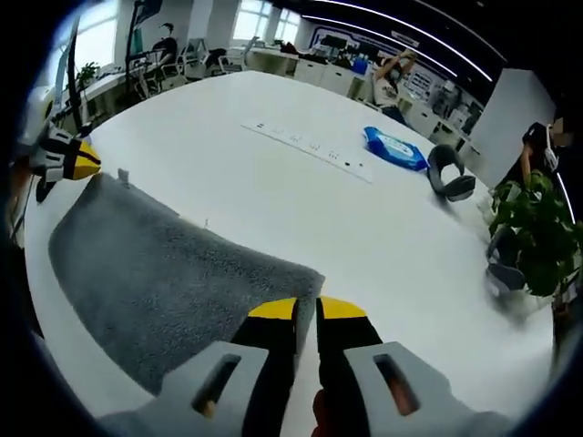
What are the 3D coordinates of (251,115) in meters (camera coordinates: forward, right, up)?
(0.409, -0.119, 0.233)

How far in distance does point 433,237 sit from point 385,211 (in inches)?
4.23

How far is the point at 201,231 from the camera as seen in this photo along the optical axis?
0.632 feet

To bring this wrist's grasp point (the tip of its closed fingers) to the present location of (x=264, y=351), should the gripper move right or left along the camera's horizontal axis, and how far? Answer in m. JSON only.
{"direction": "left", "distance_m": 0.024}

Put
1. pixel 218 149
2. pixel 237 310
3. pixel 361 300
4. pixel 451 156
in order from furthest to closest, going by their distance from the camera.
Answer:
pixel 451 156 > pixel 218 149 > pixel 361 300 > pixel 237 310

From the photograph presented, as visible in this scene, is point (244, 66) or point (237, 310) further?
point (244, 66)

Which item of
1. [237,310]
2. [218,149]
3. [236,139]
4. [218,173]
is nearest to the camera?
[237,310]

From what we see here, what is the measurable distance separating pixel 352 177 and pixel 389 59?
212.7 centimetres

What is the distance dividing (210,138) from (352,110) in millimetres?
533

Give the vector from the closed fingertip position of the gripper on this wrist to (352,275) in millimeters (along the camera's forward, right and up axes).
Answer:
(79, 47, -16)

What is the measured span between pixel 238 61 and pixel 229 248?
2950 mm

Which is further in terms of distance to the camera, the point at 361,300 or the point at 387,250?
the point at 387,250

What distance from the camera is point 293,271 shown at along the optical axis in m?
0.188

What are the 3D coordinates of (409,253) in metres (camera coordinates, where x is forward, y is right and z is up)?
(0.247, 0.157, -0.060)

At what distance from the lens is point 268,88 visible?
23.50 inches

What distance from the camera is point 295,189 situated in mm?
273

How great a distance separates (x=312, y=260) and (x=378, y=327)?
0.351 ft

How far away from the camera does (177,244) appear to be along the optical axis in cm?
17.4

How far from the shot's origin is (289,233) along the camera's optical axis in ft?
0.734

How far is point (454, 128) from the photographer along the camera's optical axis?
74.21 inches

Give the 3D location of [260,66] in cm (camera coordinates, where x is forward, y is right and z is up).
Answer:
(247.3, -67.8, 243.5)

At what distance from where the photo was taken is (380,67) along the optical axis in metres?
1.520

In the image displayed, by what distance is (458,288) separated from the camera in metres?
0.223

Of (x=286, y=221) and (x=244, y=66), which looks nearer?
(x=286, y=221)

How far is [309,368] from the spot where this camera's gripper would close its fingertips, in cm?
8.5

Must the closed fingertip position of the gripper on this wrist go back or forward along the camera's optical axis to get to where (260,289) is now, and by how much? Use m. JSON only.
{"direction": "forward", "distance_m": 0.040}

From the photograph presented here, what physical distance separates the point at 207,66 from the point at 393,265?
3615mm
